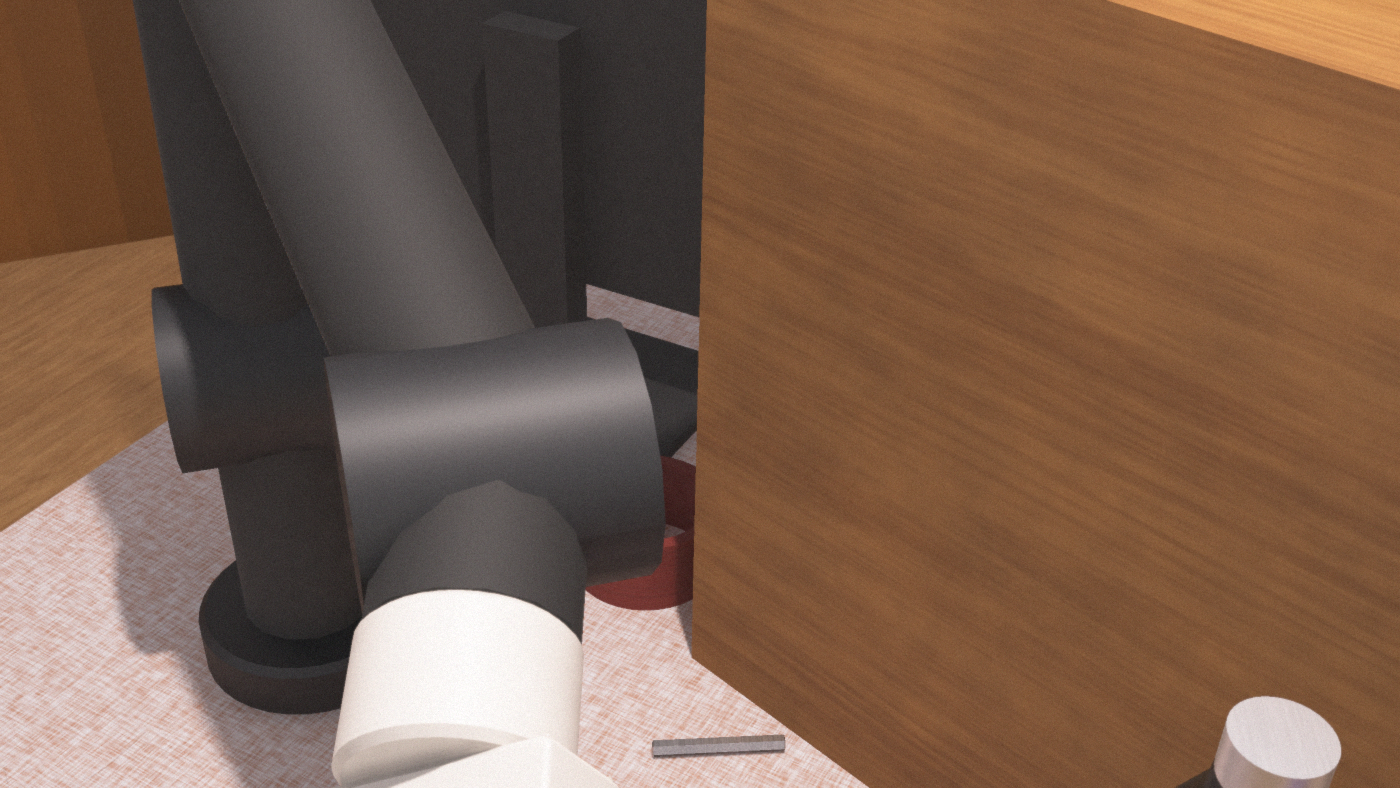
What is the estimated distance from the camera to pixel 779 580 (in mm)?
784

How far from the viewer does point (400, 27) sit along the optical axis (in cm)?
99.7

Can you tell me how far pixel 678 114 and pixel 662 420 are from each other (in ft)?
0.748

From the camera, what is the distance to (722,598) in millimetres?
829

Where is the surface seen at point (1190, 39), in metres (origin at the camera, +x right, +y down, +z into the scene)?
(0.162, -0.117, 0.500)

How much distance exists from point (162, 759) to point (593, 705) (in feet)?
0.754

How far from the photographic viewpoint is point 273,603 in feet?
2.686

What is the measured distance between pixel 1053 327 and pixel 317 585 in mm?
429

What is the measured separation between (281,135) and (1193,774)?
44.5 centimetres

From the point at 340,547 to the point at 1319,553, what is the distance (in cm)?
49.4

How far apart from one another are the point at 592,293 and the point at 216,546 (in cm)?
38.5

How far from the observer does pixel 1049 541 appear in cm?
63.5

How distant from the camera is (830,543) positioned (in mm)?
742

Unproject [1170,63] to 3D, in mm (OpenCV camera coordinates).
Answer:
(158, -111, 509)

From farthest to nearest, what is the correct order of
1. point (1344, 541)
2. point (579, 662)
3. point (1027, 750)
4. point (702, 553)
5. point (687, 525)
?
point (687, 525) → point (702, 553) → point (1027, 750) → point (1344, 541) → point (579, 662)

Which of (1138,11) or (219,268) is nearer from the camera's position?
(1138,11)

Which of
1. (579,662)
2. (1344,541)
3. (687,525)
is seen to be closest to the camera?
(579,662)

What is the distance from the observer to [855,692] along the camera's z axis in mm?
774

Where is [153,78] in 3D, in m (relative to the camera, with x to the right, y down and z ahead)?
(-0.254, -0.147, 0.706)

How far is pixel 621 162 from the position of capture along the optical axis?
96.5cm

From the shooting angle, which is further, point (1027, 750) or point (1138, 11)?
point (1027, 750)

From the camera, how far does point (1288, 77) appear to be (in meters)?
0.481

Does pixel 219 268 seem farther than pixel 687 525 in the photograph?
No
